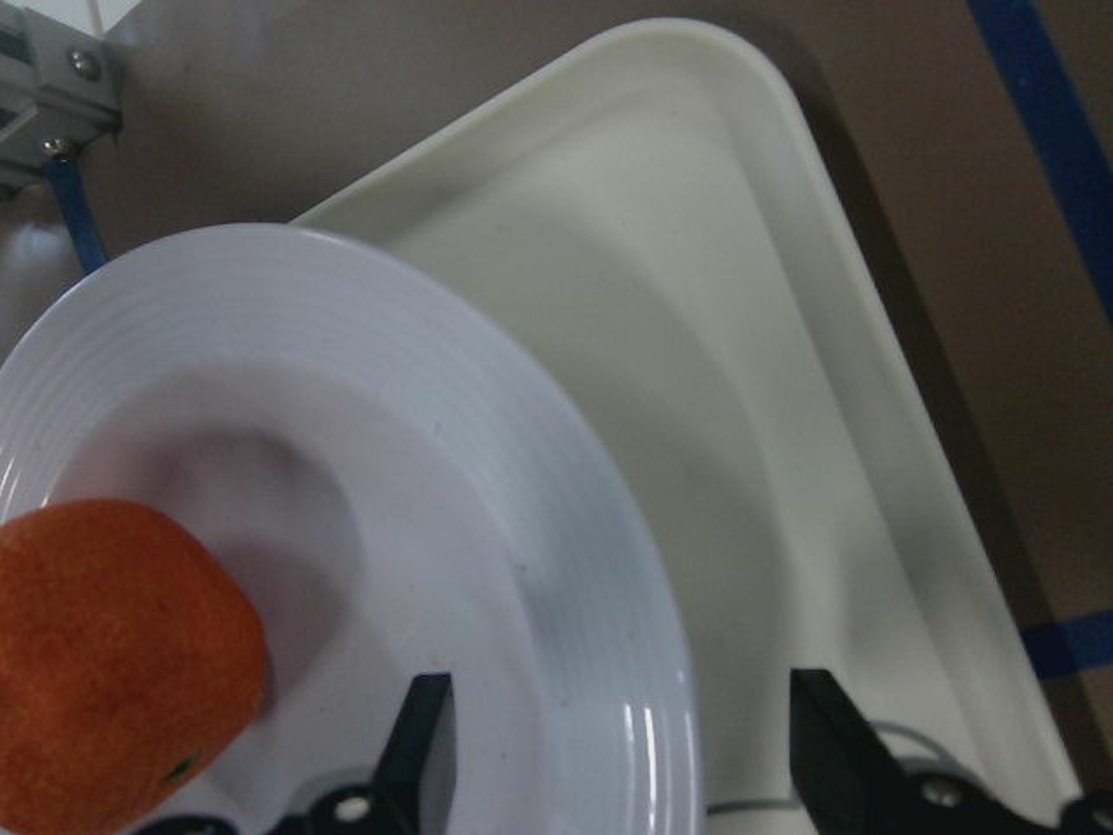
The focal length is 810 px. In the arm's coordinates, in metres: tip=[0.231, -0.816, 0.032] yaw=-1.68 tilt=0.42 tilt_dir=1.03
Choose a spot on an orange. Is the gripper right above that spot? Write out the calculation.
Orange: at (133, 651)
Where the gripper would land: (630, 698)
Error right in the picture ≈ -0.111 m
Error up in the picture ≈ 0.008 m
Picture right, in the arm's axes = (cos(yaw), sin(yaw)) = (cos(-1.68), sin(-1.68)) = (-0.109, -0.994)
Picture up, in the arm's axes = (-sin(yaw), cos(yaw)) = (0.994, -0.109)
Move = error right × picture right + error up × picture up = -0.111 × (-0.109, -0.994) + 0.008 × (0.994, -0.109) = (0.020, 0.109) m
Target = tip + move = (0.231, -0.816) + (0.020, 0.109) = (0.251, -0.707) m
Length of the move = √(0.020² + 0.109²) = 0.111 m
Lined up (within 0.02 m)? 0.111 ≥ 0.02, so no
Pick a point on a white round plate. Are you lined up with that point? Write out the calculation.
White round plate: at (414, 508)
Where the gripper would land: (630, 698)
Error right in the picture ≈ -0.059 m
Error up in the picture ≈ 0.039 m
Picture right, in the arm's axes = (cos(yaw), sin(yaw)) = (cos(-1.68), sin(-1.68)) = (-0.109, -0.994)
Picture up, in the arm's axes = (-sin(yaw), cos(yaw)) = (0.994, -0.109)
Move = error right × picture right + error up × picture up = -0.059 × (-0.109, -0.994) + 0.039 × (0.994, -0.109) = (0.045, 0.054) m
Target = tip + move = (0.231, -0.816) + (0.045, 0.054) = (0.276, -0.762) m
Length of the move = √(0.045² + 0.054²) = 0.070 m
Lined up (within 0.02 m)? 0.070 ≥ 0.02, so no
